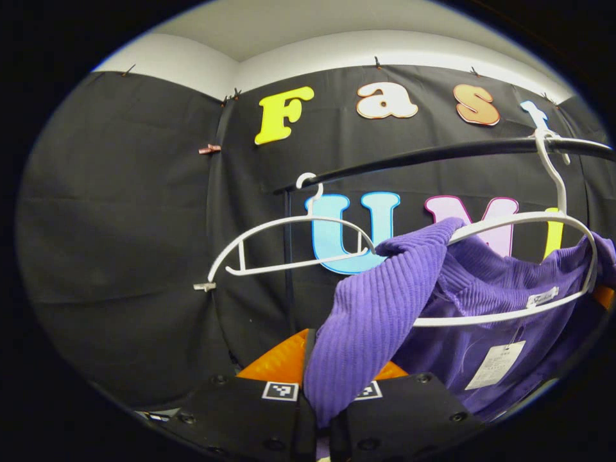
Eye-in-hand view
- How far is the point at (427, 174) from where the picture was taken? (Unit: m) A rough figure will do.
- 0.56 meters
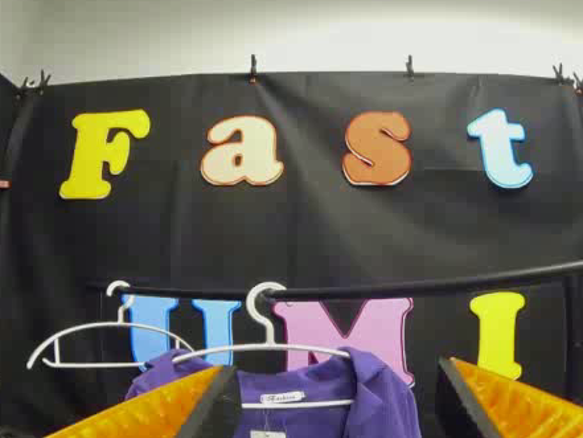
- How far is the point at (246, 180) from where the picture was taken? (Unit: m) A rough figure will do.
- 1.16 meters
